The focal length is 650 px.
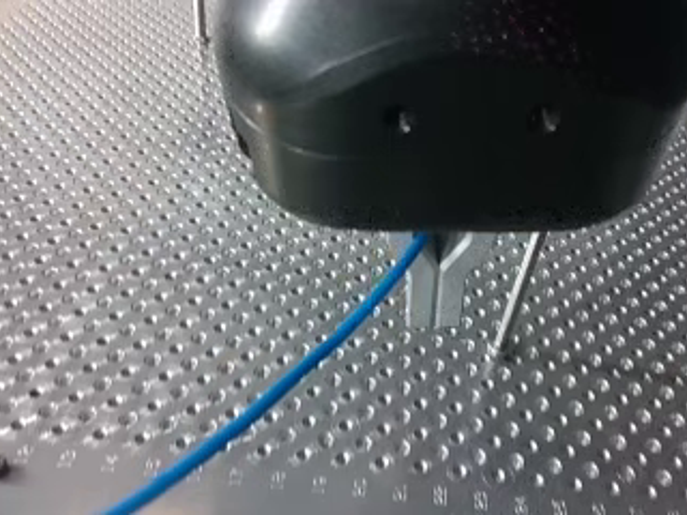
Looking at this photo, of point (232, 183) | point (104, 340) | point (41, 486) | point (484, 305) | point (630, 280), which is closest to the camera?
point (41, 486)

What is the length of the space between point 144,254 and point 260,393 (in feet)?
0.47

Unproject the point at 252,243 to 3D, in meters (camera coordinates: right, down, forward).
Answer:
(-0.063, -0.010, 0.455)

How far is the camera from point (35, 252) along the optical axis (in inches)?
16.92

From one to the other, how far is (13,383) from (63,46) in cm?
43.1

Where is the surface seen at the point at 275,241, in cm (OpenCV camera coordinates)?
(-4.7, -1.1, 46.0)

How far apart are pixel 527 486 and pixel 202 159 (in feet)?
1.15

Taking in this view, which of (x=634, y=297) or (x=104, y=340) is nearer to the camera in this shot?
(x=104, y=340)

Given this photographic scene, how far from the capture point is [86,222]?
18.00 inches

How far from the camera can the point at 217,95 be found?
2.035 ft

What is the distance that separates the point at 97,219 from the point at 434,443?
27.7 centimetres

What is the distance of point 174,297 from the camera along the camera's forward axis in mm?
408

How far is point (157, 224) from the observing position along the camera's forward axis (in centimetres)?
46.3

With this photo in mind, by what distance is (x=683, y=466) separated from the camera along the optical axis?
1.113 feet

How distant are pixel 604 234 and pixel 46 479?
41.1 cm

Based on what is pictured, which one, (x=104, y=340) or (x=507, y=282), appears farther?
(x=507, y=282)

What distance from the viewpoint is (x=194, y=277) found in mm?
423

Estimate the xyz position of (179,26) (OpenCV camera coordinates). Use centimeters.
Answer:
(-17.7, -25.1, 73.4)

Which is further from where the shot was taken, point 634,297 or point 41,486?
point 634,297

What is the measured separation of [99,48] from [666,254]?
0.56m

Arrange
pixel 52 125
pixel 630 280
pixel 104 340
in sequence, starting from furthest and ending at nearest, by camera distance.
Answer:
pixel 52 125
pixel 630 280
pixel 104 340

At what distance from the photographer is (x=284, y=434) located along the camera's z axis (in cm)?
33.9

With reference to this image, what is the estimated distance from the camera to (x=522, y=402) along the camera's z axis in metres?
0.36
